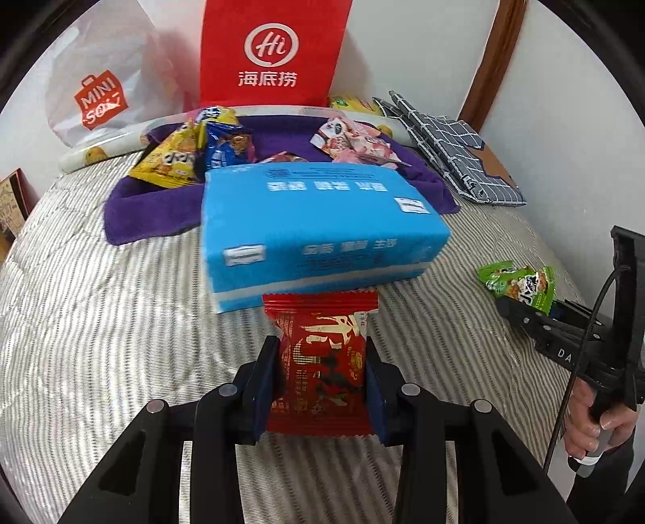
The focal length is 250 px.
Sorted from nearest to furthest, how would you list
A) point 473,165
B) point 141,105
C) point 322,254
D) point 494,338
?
point 322,254 → point 494,338 → point 141,105 → point 473,165

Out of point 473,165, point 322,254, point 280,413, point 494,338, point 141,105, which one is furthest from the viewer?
point 473,165

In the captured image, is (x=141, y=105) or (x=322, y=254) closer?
(x=322, y=254)

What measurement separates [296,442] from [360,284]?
0.109m

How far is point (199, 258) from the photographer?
169 mm

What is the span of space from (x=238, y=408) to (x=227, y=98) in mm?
437

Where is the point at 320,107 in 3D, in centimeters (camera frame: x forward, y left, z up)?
(34.5, -0.4, 29.1)

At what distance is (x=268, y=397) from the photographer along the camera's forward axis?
0.082 metres

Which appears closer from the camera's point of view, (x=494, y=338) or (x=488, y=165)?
(x=494, y=338)

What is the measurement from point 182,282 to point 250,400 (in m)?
0.116

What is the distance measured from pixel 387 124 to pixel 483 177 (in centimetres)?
20.6

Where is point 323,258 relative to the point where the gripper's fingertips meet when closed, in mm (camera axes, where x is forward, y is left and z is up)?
(0, -3, 46)

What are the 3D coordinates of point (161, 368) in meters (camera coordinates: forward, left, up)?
(0.114, 0.090, -0.051)

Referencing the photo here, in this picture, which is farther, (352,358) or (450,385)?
(450,385)

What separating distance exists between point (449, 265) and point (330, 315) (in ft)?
0.528

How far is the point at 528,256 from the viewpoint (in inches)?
10.65

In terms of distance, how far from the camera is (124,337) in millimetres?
119

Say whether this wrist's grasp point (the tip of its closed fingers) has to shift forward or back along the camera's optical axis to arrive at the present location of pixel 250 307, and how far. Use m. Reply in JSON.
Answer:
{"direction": "forward", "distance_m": 0.019}

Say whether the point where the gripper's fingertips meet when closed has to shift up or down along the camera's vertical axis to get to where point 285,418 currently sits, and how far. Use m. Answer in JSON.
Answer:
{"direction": "down", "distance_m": 0.025}

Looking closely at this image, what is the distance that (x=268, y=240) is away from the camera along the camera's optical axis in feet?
0.370

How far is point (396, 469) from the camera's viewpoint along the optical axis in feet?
0.337

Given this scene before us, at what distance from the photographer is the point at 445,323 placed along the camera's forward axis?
0.550 feet

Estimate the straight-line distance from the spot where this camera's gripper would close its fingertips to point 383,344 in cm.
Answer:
4.7

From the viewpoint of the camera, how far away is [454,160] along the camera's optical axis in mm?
318

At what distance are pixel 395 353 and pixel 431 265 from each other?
100 mm

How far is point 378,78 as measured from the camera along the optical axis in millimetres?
422

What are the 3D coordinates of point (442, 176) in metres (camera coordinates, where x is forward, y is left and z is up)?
(0.362, -0.214, 0.178)
